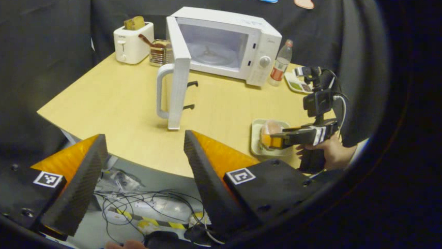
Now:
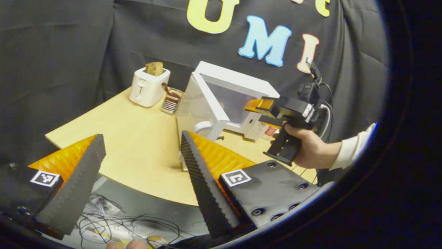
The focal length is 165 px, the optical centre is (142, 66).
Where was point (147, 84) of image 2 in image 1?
[126, 39]
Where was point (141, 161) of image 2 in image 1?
[126, 119]
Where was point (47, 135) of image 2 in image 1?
[38, 112]
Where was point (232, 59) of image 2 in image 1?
[220, 0]
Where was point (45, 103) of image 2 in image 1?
[45, 84]
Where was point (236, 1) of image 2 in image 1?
out of view
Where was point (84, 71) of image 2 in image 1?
[75, 46]
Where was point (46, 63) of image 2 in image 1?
[34, 47]
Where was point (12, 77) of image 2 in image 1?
[6, 69]
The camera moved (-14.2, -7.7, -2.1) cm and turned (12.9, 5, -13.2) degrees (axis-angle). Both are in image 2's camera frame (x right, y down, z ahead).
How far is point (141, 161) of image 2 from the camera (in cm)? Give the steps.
Same point in image 1: (126, 119)
Lens distortion: too large to triangulate
Depth ≈ 44.7 cm
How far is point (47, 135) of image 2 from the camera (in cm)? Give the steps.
Same point in image 1: (38, 112)
Lens distortion: too large to triangulate
Depth ≈ 44.5 cm
